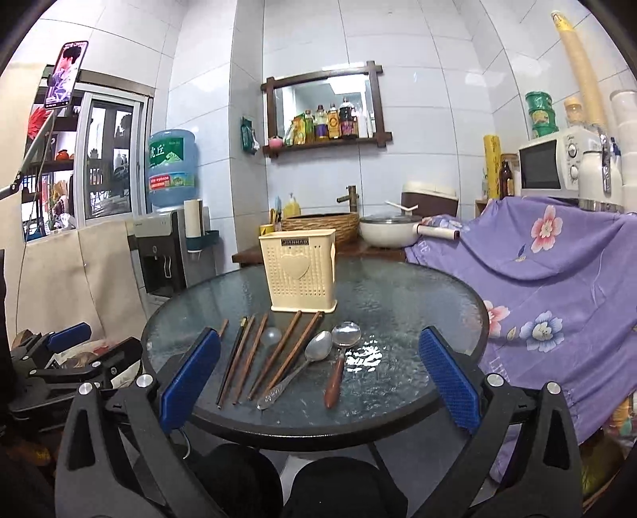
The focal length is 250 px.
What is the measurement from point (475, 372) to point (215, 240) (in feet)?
3.915

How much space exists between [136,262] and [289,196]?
3.228 feet

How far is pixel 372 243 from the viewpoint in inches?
40.74

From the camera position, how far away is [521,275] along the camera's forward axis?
56.1cm

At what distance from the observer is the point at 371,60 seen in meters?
1.142

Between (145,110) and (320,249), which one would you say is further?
(145,110)

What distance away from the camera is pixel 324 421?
214 mm

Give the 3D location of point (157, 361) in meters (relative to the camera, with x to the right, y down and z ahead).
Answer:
(-0.261, 0.169, 0.309)

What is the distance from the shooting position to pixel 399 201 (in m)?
1.332

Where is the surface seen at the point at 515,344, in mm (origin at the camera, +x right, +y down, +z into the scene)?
(540, 239, 480)

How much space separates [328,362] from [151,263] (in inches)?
45.05

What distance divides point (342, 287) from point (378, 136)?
994mm

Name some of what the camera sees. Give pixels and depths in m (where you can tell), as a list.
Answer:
- wooden-handled spoon (339, 367): 0.291 m
- round glass table (418, 303)
- cream utensil holder (301, 273): 0.465 m
- steel spoon (315, 351): 0.330 m
- clear plastic spoon (272, 335)

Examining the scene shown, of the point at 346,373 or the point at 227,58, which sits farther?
the point at 227,58

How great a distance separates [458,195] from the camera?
1233mm

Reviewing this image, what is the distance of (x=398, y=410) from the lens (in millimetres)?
214

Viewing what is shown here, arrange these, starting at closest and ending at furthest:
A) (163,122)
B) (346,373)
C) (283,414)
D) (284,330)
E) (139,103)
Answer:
(283,414) → (346,373) → (284,330) → (139,103) → (163,122)

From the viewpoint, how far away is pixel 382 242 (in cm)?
98.8
